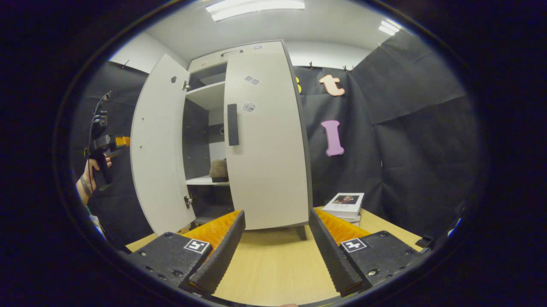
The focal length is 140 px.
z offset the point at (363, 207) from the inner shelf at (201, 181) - 0.46 m
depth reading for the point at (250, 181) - 0.42 m
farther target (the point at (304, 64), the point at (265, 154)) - the point at (304, 64)
